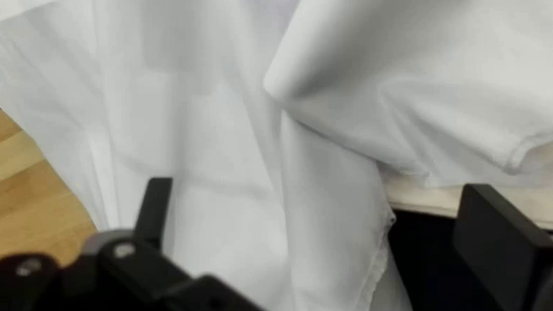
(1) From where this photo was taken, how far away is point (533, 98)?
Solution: 18.2 centimeters
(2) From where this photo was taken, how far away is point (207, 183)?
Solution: 23.6 centimeters
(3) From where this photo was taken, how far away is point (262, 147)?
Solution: 20.1 centimeters
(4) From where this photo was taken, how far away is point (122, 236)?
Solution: 11.5 centimeters
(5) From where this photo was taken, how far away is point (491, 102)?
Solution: 18.3 centimeters
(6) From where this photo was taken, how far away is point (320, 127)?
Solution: 18.7 centimeters
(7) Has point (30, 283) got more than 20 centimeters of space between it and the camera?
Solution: no
